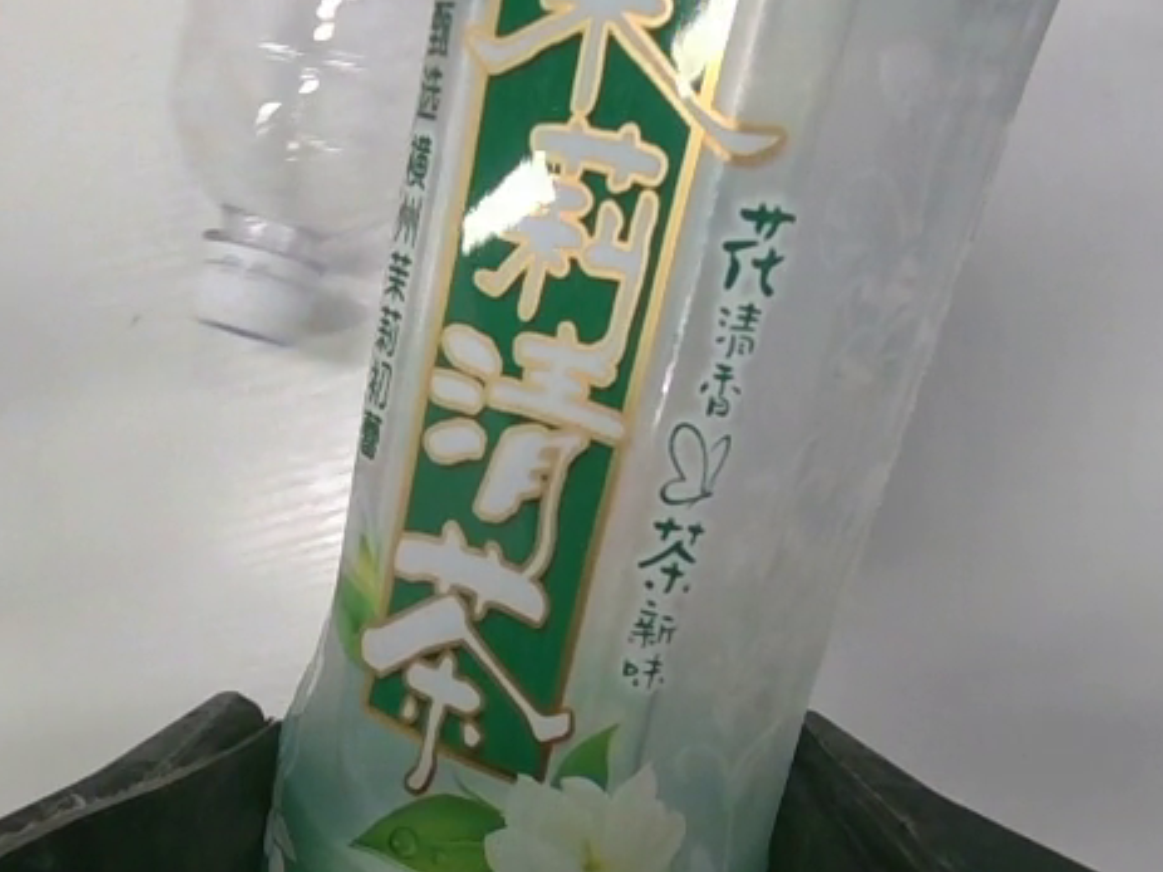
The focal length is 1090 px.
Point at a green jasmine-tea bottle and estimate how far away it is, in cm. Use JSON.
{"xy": [609, 491], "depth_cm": 9.4}
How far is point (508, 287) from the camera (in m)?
0.092
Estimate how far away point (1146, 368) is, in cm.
28.5
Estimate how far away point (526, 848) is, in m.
0.103
